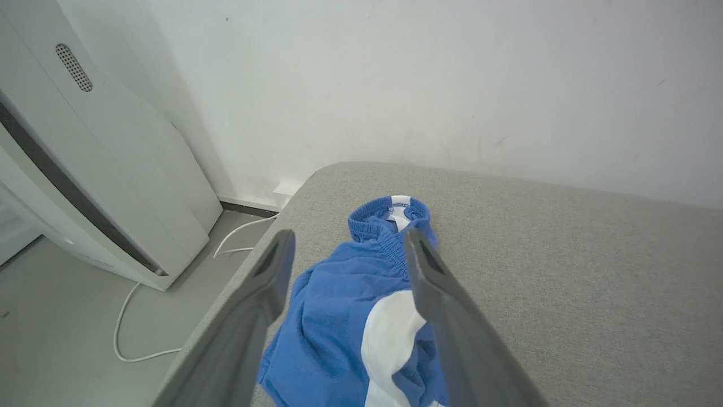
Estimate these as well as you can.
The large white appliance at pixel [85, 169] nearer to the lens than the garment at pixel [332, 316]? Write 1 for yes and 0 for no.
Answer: 0
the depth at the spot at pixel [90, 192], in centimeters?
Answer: Approx. 55.4 centimeters.
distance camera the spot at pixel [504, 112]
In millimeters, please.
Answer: Approx. 500 millimeters.
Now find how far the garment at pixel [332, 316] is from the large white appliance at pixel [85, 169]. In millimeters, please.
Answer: Approx. 643 millimeters.
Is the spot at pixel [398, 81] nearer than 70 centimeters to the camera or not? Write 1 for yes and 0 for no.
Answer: 1
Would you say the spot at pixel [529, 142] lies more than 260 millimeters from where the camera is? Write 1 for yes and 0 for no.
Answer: 1
